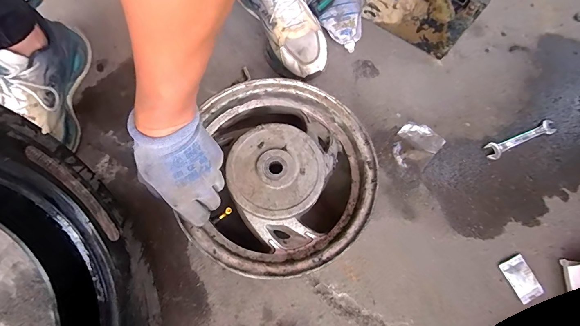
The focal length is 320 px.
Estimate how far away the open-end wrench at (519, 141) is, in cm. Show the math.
Opposite edges: (486, 155), (550, 126)
Physical size across the line of sight ≈ 11.6 cm
Apparent size = √((550 − 486)² + (155 − 126)²) = 70 px
Distance from the camera = focal length × physical size / apparent size = 320 × 11.6 / 70 = 53.0 cm
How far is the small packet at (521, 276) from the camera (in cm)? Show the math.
Opposite edges: (508, 259), (534, 299)
Physical size across the line of sight ≈ 6.9 cm
Apparent size = √((534 − 508)² + (299 − 259)²) = 48 px
Distance from the camera = focal length × physical size / apparent size = 320 × 6.9 / 48 = 46.0 cm
